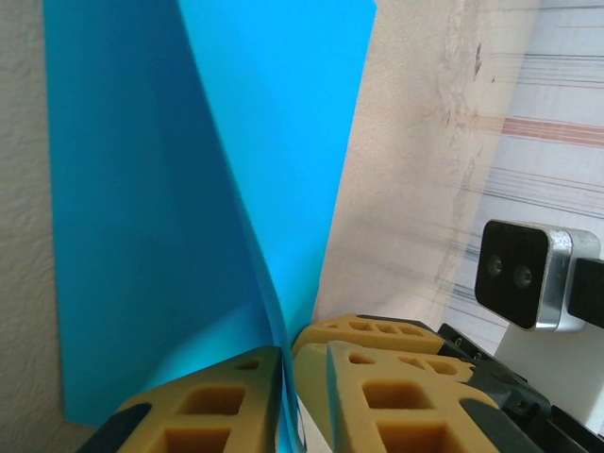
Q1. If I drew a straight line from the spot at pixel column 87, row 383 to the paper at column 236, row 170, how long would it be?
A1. My estimate is 5.5 cm.

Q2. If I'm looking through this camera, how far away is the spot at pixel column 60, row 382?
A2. Somewhere near 6.9 cm.

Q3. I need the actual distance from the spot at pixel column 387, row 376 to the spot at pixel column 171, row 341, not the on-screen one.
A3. roughly 5.0 cm

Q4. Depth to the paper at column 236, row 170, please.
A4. It's about 9.0 cm away.

